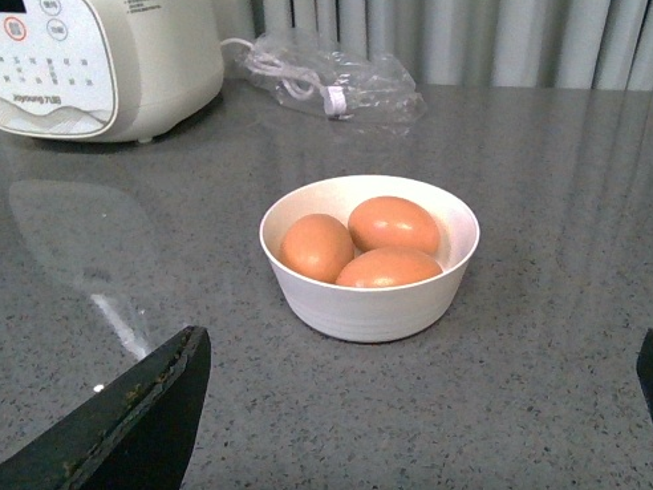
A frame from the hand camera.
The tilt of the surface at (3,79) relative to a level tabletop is 89 deg.
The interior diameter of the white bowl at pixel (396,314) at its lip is 4 inches.
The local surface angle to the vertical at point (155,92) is 3 deg.
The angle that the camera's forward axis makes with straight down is 58 deg.
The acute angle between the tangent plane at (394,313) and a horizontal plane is 73 deg.
